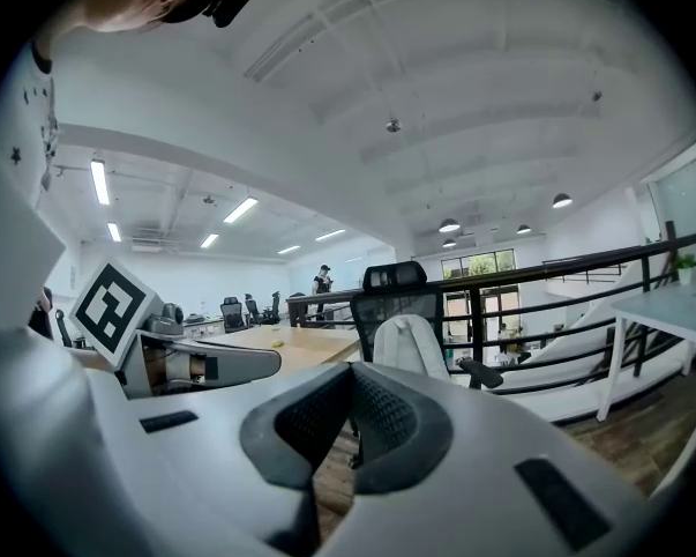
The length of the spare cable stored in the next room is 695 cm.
- The spot at pixel (344, 158) is less than 1 metre from camera, true? Yes or no?
- no
- If I'm looking through this camera, how far away is the spot at pixel (242, 238)? I need it in m. Round it.
- around 5.8 metres
- I need to know if the spot @ (413, 342) is closer than 0.54 metres to the camera. Yes or no?
- no
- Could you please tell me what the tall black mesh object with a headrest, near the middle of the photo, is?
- It is an office chair.
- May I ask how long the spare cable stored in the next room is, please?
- The spare cable is 695 cm long.
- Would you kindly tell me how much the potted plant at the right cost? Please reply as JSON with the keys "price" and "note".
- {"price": null, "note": "The price can't be told from the photo."}
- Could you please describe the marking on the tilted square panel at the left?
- It has a blocky black-and-white pattern, like a fiducial marker, with a white border.
- how far apart the spot @ (413, 342) and the spot at pixel (468, 217)
I need it in m. Round it.
- around 6.6 metres
